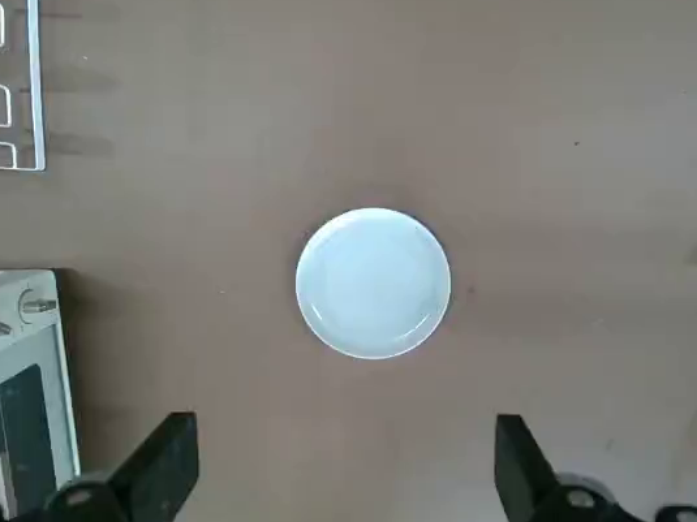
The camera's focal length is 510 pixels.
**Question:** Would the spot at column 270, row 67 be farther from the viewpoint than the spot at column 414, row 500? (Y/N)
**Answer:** N

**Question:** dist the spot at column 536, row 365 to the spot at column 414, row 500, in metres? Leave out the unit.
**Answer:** 0.245

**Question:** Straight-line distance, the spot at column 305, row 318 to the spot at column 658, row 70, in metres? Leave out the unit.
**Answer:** 0.510

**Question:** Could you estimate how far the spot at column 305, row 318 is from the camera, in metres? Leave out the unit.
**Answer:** 0.618

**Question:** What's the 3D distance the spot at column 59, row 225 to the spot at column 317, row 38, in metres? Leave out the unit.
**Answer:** 0.383

